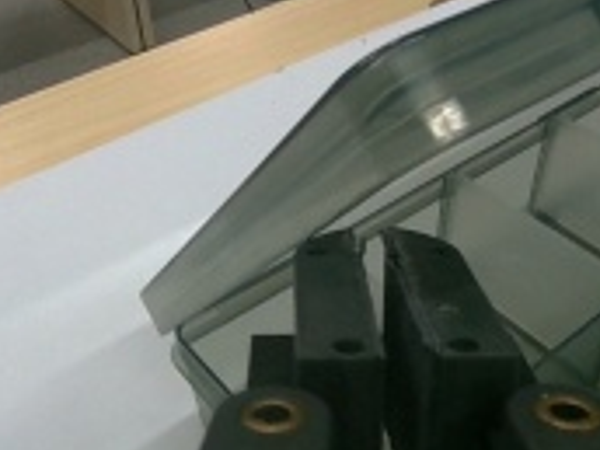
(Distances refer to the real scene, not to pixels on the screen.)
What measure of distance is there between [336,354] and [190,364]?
115mm

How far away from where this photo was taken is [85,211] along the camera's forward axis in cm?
29.4

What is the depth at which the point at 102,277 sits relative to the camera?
0.872 feet

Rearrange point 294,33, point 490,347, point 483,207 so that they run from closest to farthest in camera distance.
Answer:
point 490,347 → point 483,207 → point 294,33

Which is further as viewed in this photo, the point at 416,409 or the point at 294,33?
the point at 294,33

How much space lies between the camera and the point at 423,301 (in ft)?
0.282

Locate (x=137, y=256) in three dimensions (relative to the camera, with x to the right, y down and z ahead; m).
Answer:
(-0.058, 0.011, 0.273)

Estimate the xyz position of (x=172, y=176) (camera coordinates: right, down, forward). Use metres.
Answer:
(-0.052, -0.020, 0.309)

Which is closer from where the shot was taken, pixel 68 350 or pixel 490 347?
pixel 490 347

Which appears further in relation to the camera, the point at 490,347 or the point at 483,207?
the point at 483,207

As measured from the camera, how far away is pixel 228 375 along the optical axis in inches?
7.68

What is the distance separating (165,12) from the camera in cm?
181.8

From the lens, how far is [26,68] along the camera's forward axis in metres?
1.732

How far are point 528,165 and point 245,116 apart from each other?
0.135 metres

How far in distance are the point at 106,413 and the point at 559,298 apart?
0.136 metres

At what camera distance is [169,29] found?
174.6cm

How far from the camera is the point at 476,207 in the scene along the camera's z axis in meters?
0.228

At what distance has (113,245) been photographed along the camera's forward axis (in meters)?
0.278

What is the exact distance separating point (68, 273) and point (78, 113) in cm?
14.5

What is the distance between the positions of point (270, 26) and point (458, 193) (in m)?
0.256

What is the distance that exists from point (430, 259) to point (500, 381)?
0.079ft

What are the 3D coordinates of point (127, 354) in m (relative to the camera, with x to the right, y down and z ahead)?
(-0.055, 0.041, 0.240)

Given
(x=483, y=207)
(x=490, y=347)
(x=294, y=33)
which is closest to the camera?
(x=490, y=347)
